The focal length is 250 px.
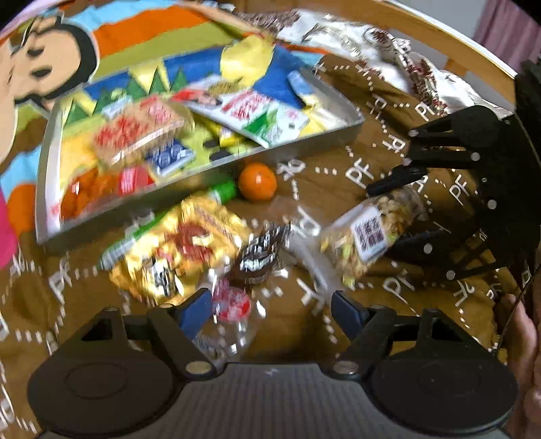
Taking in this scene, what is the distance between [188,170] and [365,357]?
21.8 centimetres

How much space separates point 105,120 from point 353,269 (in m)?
0.334

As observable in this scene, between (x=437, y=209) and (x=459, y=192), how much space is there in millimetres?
63

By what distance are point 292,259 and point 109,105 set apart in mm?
323

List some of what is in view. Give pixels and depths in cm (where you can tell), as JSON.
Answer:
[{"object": "green-capped tube", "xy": [221, 190], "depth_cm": 21.4}, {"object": "metal tray", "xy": [216, 162]}, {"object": "dark wrapped sweet", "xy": [260, 253], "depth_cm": 16.4}, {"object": "small red-and-white candy", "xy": [231, 304], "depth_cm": 16.3}, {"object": "crumpled white patterned bag", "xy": [372, 44], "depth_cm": 35.3}, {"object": "gold snack bag", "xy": [175, 250], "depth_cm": 17.0}]

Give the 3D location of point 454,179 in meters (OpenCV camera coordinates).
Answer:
(0.227, -0.069, 0.249)

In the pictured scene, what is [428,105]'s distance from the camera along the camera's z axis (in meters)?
0.290

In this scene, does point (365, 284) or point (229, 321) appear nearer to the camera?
point (229, 321)

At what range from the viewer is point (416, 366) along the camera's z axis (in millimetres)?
52

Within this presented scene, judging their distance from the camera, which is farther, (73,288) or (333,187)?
(333,187)

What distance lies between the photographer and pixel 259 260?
162mm

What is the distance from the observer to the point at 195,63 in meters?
0.307

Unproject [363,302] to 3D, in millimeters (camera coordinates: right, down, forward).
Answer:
(68, 51, 176)

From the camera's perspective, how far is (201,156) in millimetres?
237

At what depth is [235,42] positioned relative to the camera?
383 millimetres

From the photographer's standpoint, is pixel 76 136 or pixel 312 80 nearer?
pixel 76 136

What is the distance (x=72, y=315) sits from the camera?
5.20 inches

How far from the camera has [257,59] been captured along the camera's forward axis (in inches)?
13.04
